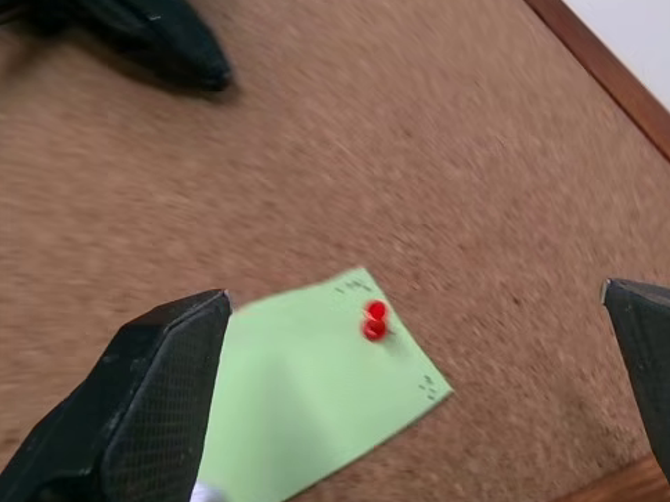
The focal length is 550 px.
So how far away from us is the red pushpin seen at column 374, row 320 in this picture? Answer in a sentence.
The camera is separated from the red pushpin seen at column 374, row 320 by 0.163 m.

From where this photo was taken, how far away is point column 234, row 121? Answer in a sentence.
The distance between the lens and point column 234, row 121 is 0.208 m.

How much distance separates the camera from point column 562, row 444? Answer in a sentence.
The camera is separated from point column 562, row 444 by 0.150 m.

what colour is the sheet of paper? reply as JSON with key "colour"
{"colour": "light green"}

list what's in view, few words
pinned paper sheet, pushpin, cork board, wooden frame, gripper fingers, dark object at top left

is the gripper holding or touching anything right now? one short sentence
No, there's nothing gripped between the fingers.

